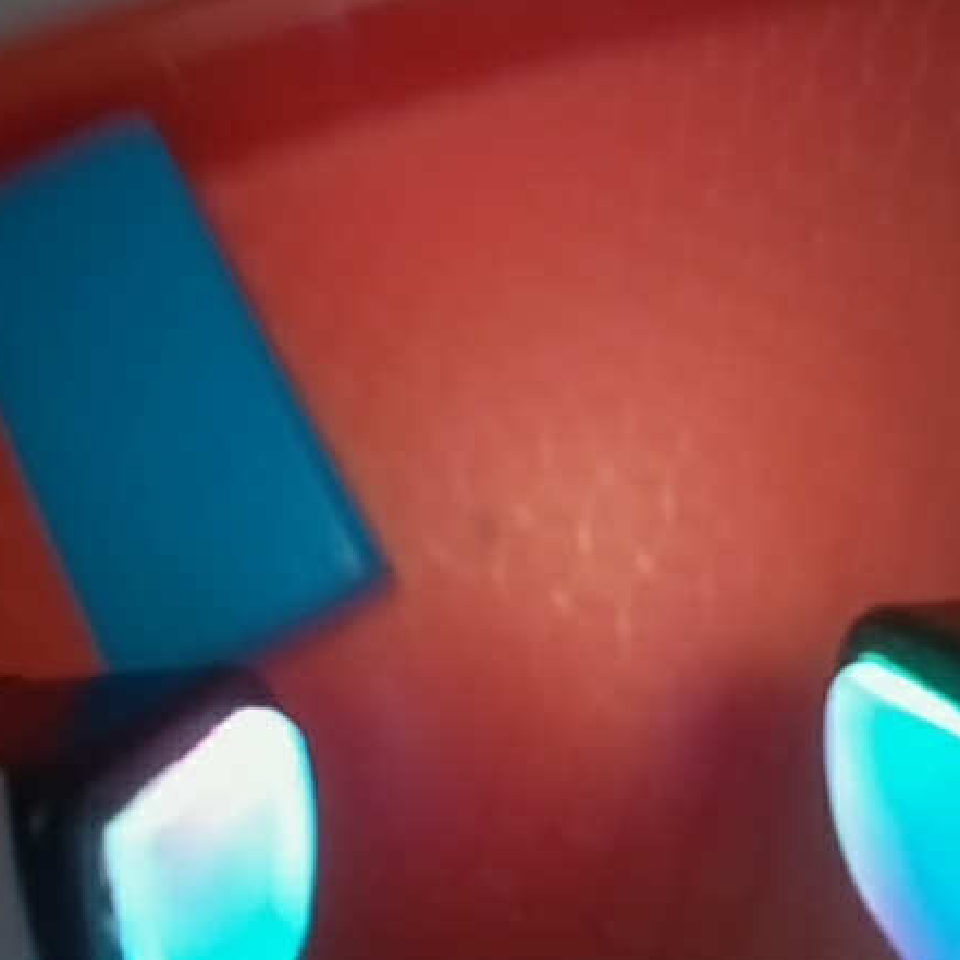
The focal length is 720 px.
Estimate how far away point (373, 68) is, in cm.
11.1
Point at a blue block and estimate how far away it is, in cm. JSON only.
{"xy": [149, 405], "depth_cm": 9.4}
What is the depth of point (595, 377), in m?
0.106
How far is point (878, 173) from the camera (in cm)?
11.8
